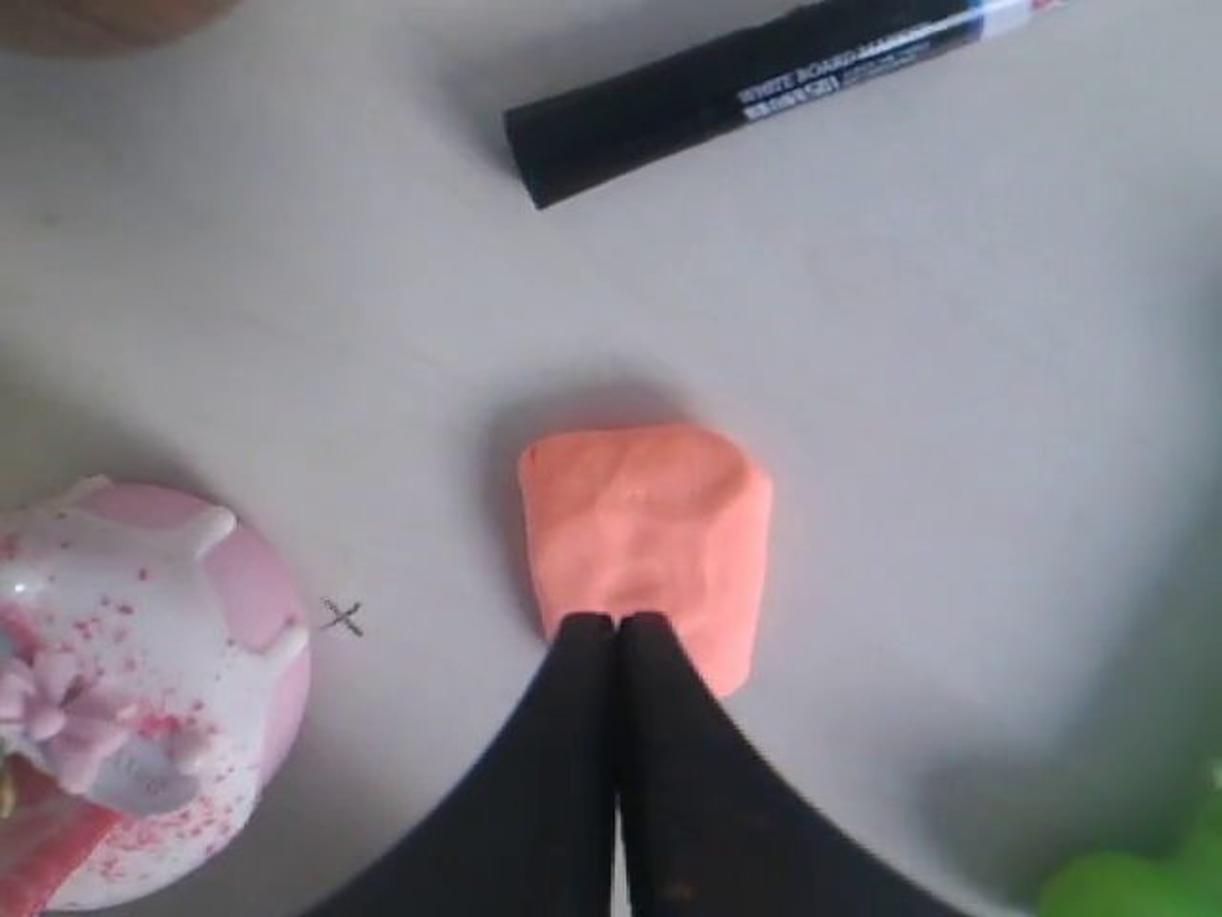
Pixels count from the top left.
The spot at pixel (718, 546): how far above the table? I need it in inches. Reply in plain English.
It's 0.6 inches up.
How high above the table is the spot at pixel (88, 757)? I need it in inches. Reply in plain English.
Its height is 1.9 inches.
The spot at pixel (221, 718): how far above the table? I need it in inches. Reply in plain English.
It's 1.4 inches up.
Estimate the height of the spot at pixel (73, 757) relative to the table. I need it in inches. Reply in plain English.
It's 1.9 inches up.
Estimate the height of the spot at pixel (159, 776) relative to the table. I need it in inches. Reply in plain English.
It's 1.7 inches up.
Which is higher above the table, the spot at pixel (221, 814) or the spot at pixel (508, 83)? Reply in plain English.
The spot at pixel (221, 814) is higher.
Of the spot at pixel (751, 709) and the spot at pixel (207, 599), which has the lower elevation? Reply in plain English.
The spot at pixel (751, 709) is lower.
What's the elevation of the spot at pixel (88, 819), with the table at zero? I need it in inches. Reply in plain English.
It's 1.9 inches up.
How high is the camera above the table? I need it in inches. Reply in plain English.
The camera is at 6.8 inches.
